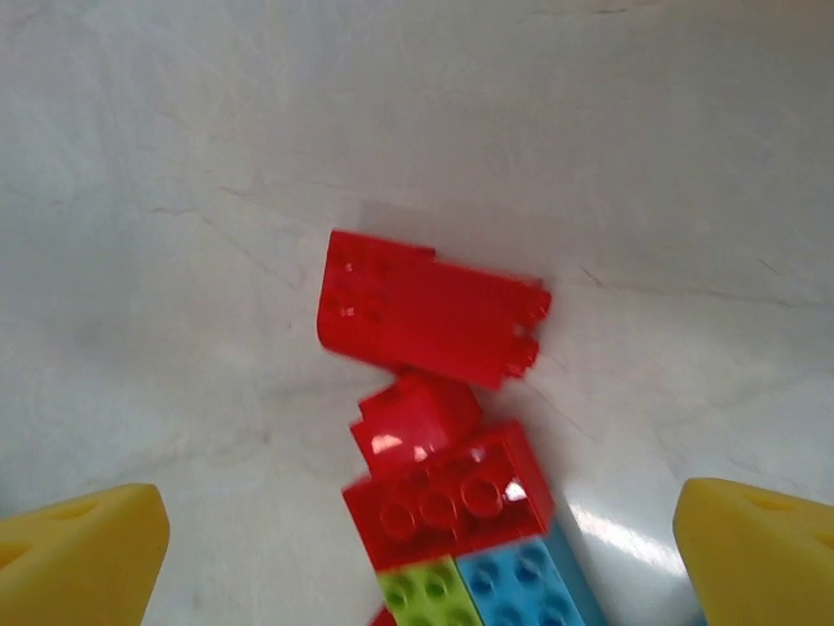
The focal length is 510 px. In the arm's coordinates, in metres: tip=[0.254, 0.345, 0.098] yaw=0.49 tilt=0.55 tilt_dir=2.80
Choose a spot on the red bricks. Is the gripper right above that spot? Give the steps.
Red bricks: at (433, 312)
Where the gripper would land: (516, 402)
Error right in the image: about -0.018 m
Error up in the image: about 0.032 m
Image right, in the arm's axes = (cos(yaw), sin(yaw)) = (cos(0.49), sin(0.49)) = (0.882, 0.471)
Image up, in the arm's axes = (-sin(yaw), cos(yaw)) = (-0.471, 0.882)
Move = error right * image right + error up * image up = -0.018 * (0.882, 0.471) + 0.032 * (-0.471, 0.882) = (-0.031, 0.020) m
Goal = tip + move = (0.254, 0.345) + (-0.031, 0.020) = (0.223, 0.365) m
Length of the move = sqrt((-0.031)^2 + 0.020^2) = 0.037 m
Lined up (within 0.02 m)? 0.037 >= 0.02, so no
